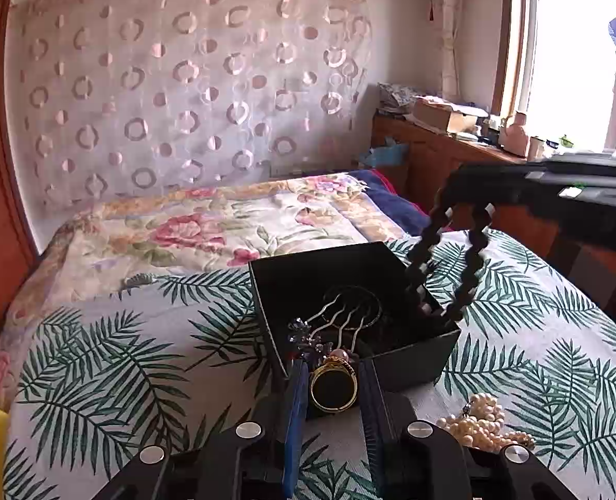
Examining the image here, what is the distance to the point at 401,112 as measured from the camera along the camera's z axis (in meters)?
2.00

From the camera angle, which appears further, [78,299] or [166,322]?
[78,299]

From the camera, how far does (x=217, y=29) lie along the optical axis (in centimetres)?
154.8

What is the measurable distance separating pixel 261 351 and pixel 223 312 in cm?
6.4

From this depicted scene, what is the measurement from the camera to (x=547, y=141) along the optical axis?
131.3 centimetres

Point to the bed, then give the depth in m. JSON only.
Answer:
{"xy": [568, 352], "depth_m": 0.244}

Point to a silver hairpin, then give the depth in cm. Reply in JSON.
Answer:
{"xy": [340, 337], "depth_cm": 25.3}

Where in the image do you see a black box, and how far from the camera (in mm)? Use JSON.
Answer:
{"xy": [407, 356], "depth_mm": 194}

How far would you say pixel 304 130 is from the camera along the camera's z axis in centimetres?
207.5

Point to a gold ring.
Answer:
[333,386]

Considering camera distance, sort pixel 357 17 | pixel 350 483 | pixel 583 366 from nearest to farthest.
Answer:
1. pixel 350 483
2. pixel 583 366
3. pixel 357 17

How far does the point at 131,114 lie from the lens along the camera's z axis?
1.61m

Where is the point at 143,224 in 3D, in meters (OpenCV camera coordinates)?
(-0.637, -0.116, 1.118)

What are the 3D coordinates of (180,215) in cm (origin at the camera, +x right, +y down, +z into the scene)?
(-49.9, -14.3, 117.6)

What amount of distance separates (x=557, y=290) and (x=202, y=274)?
45.9 cm

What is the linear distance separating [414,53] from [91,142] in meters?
2.31

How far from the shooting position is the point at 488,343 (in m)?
0.26

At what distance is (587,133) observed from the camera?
1173 millimetres

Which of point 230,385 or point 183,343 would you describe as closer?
point 230,385

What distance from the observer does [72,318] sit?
11.16 inches

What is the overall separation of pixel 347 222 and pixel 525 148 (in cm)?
112.1
